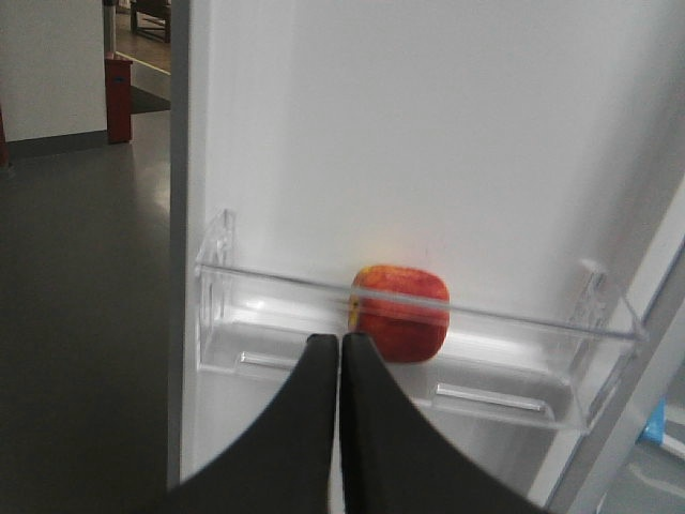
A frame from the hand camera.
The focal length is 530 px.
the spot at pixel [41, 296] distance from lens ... 214.0 cm
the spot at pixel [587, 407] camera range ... 36.9 cm
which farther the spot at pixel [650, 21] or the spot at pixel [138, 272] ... the spot at pixel [138, 272]
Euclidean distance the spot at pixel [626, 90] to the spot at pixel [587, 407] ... 21.2 cm
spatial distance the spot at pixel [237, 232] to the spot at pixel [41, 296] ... 212.1 cm
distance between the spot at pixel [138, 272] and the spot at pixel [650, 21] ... 235.8 cm
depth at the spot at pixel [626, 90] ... 32.6 cm
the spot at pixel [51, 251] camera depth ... 243.4 cm
